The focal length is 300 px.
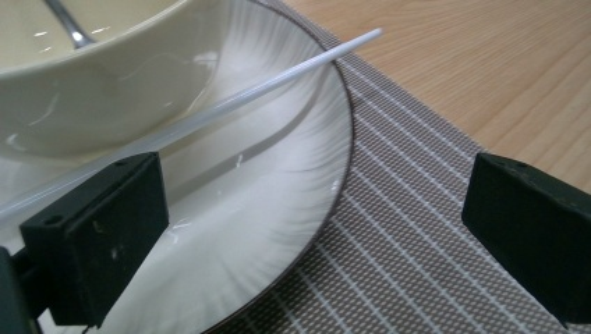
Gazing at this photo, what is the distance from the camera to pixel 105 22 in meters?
0.142

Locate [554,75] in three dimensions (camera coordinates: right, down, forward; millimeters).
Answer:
(164, -58, 190)

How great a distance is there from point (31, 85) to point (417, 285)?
5.31 inches

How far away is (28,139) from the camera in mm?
86

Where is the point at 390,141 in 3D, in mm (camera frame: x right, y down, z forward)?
(49, -13, 155)

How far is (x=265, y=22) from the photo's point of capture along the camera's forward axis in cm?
16.2

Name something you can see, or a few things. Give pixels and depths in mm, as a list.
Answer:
- mat (410, 235): 128 mm
- plate (279, 230): 112 mm
- bowl (89, 89): 76 mm

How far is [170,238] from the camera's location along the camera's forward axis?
11.7 cm

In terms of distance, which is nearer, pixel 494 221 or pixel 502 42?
pixel 494 221

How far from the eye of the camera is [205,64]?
0.109m

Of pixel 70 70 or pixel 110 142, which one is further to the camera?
pixel 110 142

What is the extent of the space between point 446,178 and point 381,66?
0.084 meters

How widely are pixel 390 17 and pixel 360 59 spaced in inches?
2.22

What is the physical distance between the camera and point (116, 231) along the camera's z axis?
6.6 centimetres

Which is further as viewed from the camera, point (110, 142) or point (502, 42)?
point (502, 42)

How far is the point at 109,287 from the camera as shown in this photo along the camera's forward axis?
6.3cm

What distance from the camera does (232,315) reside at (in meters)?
0.080

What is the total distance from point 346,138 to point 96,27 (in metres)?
0.128
